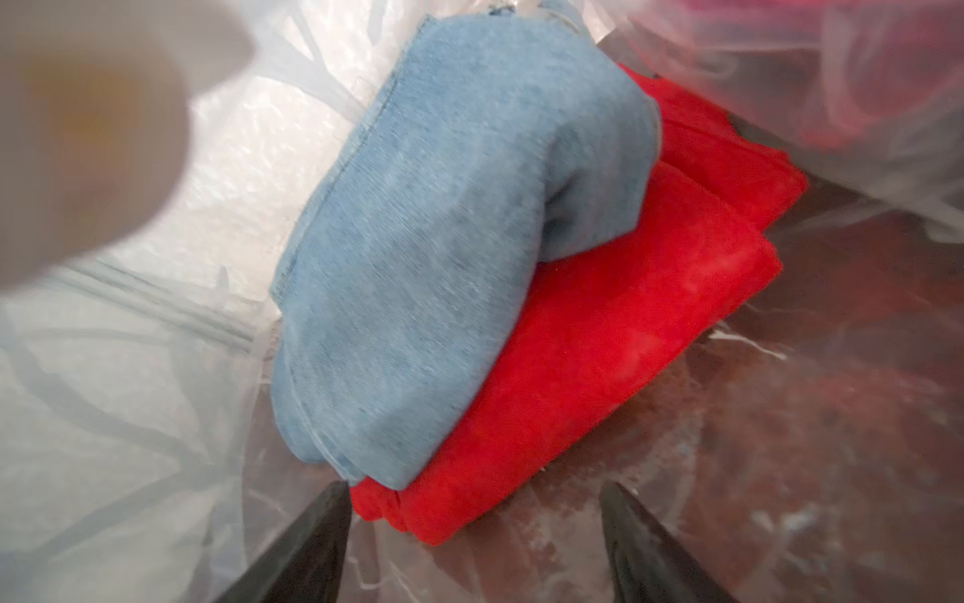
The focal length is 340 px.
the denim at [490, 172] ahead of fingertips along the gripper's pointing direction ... 7.1 centimetres
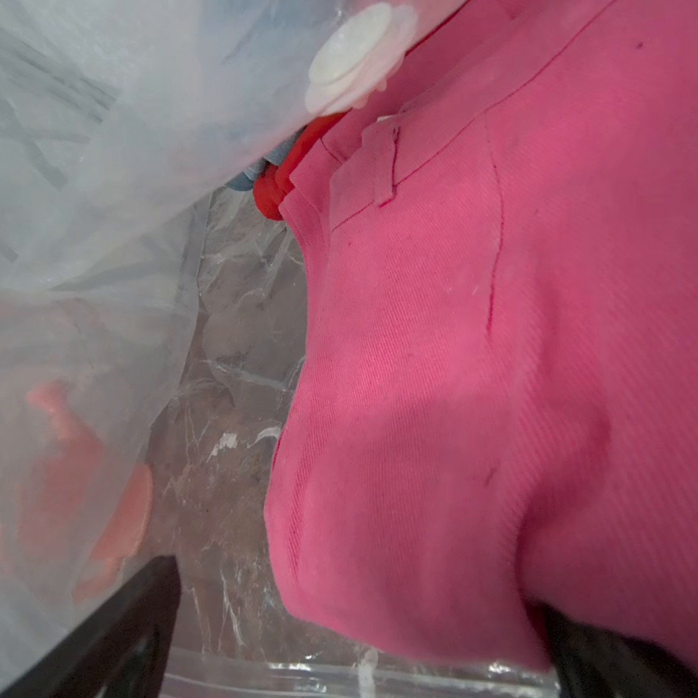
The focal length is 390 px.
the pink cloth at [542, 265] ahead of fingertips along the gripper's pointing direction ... 4.0 centimetres
